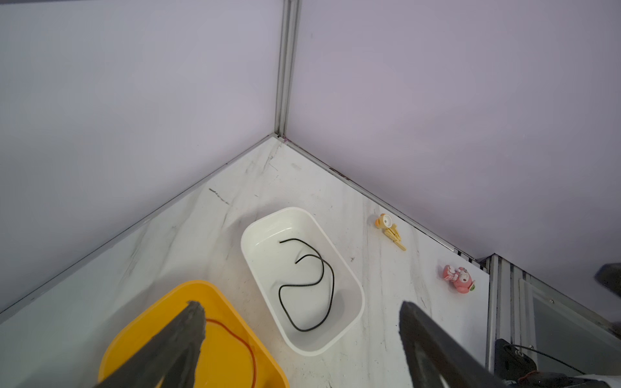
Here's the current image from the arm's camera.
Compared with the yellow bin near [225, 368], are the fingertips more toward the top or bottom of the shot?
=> Top.
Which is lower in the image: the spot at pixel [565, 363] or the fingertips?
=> The spot at pixel [565, 363].
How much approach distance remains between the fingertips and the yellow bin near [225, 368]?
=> 0.132 m.
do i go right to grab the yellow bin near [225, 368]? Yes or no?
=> no
